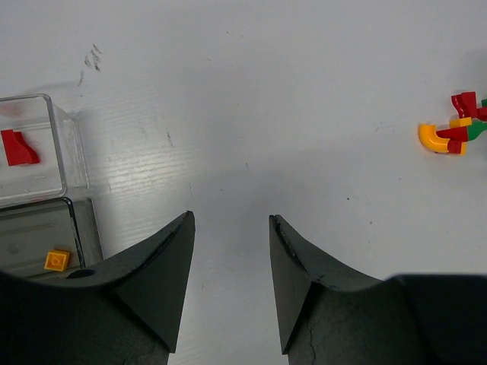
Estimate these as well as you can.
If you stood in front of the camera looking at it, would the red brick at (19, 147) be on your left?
no
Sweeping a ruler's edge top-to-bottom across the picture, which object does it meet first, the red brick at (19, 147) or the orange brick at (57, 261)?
the red brick
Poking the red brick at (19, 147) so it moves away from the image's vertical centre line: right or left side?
right
